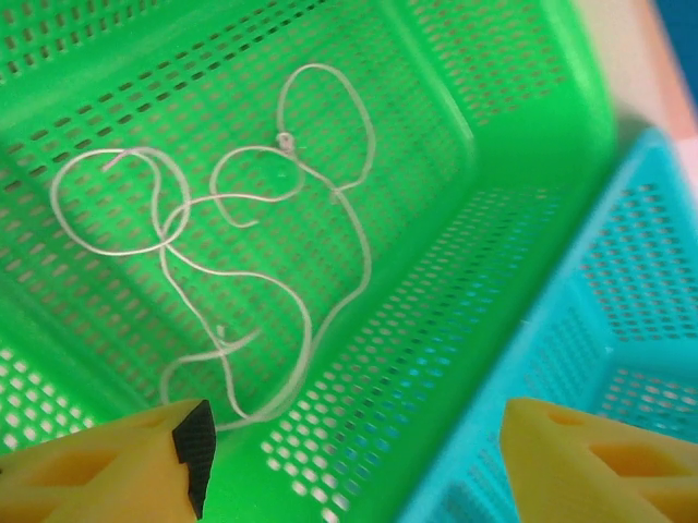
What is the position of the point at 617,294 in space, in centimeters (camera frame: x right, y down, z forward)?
(24.4, 3.1, 38.7)

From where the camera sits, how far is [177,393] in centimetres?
21.7

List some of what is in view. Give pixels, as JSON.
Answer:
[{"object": "whitish cable", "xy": [262, 283]}]

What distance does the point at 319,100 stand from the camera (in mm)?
270

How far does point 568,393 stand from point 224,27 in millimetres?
402

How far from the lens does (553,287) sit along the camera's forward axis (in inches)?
8.59

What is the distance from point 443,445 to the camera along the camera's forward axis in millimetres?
178

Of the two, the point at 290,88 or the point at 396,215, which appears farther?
the point at 396,215

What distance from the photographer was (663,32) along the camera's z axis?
265 millimetres

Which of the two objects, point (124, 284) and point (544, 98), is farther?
point (544, 98)

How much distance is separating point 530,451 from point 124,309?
0.191 m

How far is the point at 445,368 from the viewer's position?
0.207 m

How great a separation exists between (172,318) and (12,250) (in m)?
0.074

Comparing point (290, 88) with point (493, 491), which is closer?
point (290, 88)

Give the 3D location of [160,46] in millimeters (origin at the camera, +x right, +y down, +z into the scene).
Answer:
(-95, -108, 214)

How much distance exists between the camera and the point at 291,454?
0.210 metres

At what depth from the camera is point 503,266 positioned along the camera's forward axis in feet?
0.800
